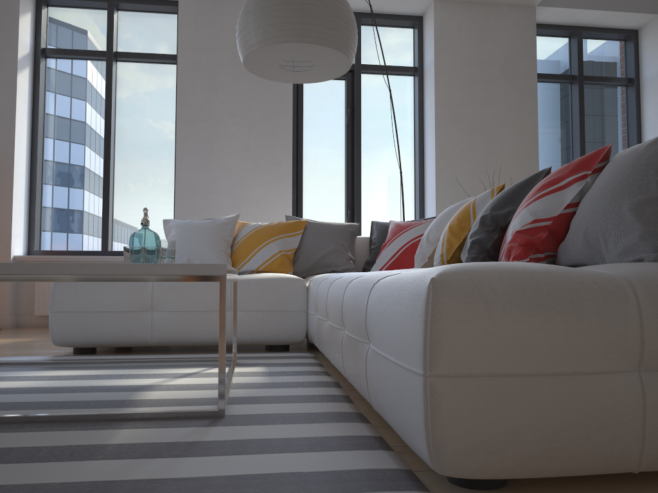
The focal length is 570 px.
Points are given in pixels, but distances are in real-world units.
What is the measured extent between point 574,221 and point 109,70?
4662 mm

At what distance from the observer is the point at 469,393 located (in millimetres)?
989

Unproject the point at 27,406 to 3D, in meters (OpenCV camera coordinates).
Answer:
(-0.92, 0.49, 1.74)

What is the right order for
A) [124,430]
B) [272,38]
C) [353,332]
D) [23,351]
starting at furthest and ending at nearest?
[23,351] → [272,38] → [353,332] → [124,430]

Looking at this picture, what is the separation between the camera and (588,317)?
1030 mm

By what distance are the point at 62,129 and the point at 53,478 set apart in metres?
4.79

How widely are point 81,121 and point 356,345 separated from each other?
4.58 meters

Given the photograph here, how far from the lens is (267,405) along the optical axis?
176 cm

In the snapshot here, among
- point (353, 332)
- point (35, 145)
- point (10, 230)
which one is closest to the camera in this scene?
point (353, 332)

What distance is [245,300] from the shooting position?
10.1 ft

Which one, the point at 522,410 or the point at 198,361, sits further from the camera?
the point at 198,361

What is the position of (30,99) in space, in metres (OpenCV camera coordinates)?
(-2.64, -1.30, 5.04)

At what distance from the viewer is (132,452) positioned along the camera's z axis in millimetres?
1278

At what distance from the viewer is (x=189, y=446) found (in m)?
1.32

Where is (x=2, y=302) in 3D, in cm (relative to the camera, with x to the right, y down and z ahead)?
(-266, 45, 464)

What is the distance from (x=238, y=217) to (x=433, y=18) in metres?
2.83

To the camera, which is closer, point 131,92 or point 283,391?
point 283,391

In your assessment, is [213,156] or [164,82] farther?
[164,82]

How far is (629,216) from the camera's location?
58.7 inches

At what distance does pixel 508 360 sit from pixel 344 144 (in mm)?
4720

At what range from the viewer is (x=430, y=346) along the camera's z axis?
990 mm

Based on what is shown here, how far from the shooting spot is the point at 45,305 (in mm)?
4717

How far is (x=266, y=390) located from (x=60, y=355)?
1580mm
